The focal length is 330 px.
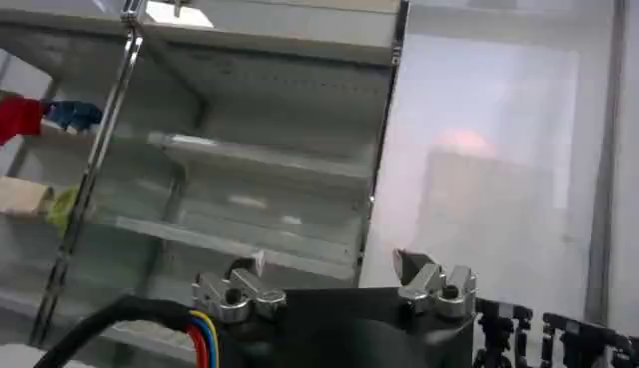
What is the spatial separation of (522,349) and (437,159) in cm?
89.8

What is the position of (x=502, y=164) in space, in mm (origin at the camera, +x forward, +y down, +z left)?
(1657, -130, -903)

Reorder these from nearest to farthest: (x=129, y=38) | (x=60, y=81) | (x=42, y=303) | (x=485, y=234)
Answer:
(x=42, y=303)
(x=129, y=38)
(x=485, y=234)
(x=60, y=81)

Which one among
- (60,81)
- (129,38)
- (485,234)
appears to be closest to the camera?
(129,38)

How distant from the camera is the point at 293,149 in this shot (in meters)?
1.62

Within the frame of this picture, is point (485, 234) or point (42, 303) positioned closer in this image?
point (42, 303)

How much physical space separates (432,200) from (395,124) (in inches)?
17.15

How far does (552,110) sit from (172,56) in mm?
1832

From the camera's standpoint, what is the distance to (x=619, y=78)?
5.406ft

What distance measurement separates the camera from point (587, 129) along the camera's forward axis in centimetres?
164.2

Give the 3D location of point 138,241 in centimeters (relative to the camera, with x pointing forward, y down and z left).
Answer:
(139.6, 21.6, 78.7)

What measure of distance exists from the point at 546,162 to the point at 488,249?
0.53 m

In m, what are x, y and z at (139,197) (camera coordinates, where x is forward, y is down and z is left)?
(1.352, 0.029, 0.757)

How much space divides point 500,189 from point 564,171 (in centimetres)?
32.5

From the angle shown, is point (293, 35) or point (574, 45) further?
point (574, 45)

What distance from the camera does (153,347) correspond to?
1099 mm

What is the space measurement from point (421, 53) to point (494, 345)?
4.784 feet

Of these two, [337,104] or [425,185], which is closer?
[337,104]

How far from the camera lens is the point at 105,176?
1.17 meters

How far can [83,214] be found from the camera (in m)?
1.11

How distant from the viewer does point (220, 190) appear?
62.60 inches

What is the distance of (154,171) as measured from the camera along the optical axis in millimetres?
1415

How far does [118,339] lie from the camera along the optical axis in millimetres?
1115
